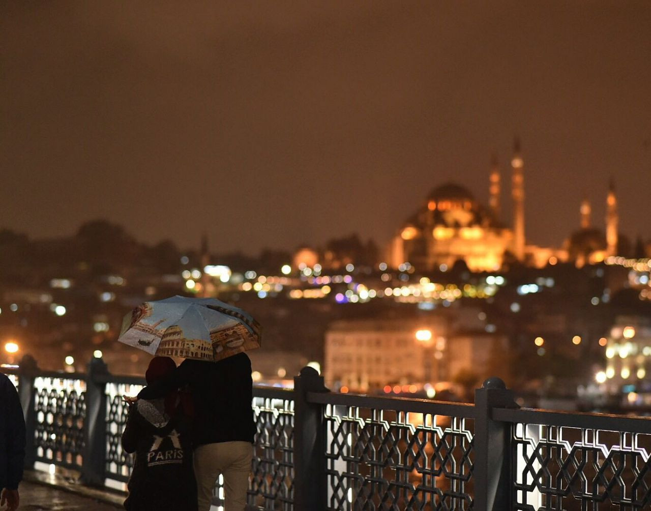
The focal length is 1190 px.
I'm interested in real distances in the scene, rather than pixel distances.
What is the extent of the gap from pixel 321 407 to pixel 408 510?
1.05 m

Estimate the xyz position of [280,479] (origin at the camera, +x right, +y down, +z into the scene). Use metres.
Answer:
(-0.30, 1.49, 7.92)

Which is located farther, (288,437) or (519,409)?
(288,437)

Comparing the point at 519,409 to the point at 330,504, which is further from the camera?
the point at 330,504

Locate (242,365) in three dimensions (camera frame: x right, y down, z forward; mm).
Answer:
(-449, 595, 6426)

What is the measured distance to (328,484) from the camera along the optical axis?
7.70 meters

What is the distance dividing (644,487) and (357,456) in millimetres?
2166

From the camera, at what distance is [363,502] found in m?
7.27

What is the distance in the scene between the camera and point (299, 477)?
301 inches

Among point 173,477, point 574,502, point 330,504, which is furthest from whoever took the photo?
point 574,502

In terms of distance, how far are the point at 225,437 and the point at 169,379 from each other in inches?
23.0

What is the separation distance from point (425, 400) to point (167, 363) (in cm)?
180

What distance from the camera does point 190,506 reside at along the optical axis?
19.3ft

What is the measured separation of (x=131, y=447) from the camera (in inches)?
228

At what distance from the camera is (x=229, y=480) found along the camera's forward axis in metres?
6.47

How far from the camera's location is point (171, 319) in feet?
21.2

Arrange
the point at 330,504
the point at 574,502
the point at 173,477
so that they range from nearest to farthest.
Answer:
the point at 173,477 → the point at 330,504 → the point at 574,502

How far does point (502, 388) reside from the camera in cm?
644

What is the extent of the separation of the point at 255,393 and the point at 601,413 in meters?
2.94

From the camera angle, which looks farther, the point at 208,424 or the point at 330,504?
the point at 330,504

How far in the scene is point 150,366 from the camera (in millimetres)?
5852

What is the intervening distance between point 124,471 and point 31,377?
2139 mm

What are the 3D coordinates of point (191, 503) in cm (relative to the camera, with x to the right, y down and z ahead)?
(-66, 123, 588)
